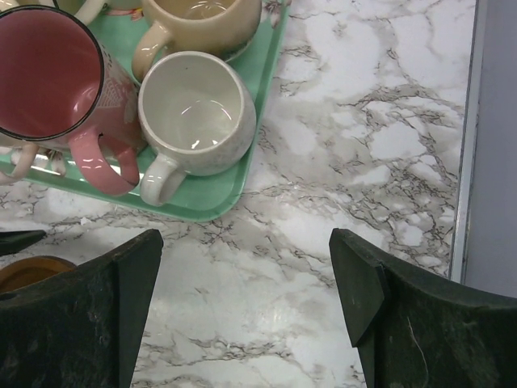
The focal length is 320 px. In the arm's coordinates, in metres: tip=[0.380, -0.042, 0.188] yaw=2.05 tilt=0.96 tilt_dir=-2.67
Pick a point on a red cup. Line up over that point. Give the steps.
Red cup: pixel (69, 96)
Going straight down, the gripper lands at: (248, 228)
Error right in the image ≈ -0.163 m
Error up in the image ≈ 0.121 m
Image right, in the arm's axes = (cos(yaw), sin(yaw)) = (cos(2.05), sin(2.05)) = (-0.461, 0.887)
Image up, in the arm's axes = (-sin(yaw), cos(yaw)) = (-0.887, -0.461)
Move = error right × image right + error up × image up = -0.163 × (-0.461, 0.887) + 0.121 × (-0.887, -0.461) = (-0.032, -0.200) m
New position = tip + move = (0.380, -0.042) + (-0.032, -0.200) = (0.348, -0.242) m
Distance to move = √((-0.032)² + (-0.200)²) = 0.203 m
Already lined up (within 0.02 m)? 0.203 ≥ 0.02, so no
